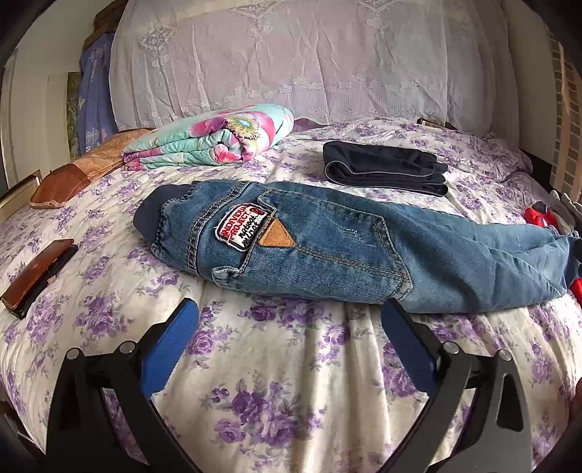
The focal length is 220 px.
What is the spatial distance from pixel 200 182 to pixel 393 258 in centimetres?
17.1

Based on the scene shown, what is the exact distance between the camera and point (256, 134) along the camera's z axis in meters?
0.470

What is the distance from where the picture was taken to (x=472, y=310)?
0.427ft

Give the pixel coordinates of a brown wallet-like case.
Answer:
[36, 277]

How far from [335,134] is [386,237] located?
65.5cm

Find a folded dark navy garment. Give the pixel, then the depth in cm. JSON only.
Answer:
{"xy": [386, 169], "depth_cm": 37.9}

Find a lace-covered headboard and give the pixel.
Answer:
[291,55]

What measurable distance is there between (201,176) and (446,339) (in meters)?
0.445

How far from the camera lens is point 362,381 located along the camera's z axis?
113 mm

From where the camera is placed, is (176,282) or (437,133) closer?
(176,282)

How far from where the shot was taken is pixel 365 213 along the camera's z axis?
0.167 m

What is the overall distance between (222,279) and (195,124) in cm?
46.7

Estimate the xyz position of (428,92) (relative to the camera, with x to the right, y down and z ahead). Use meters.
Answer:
(0.501, -0.525, 0.553)

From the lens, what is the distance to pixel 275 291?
143 mm

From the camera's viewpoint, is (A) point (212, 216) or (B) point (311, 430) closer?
(B) point (311, 430)

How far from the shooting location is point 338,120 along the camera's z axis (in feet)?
2.426

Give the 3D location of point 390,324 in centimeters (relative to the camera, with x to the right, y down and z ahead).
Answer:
(5.0, 4.2, 9.6)

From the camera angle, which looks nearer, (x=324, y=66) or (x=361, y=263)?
(x=361, y=263)

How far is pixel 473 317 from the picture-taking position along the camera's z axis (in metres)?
0.136

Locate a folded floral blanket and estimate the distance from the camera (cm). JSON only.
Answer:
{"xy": [211, 138], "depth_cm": 45.2}

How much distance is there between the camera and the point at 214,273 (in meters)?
0.139
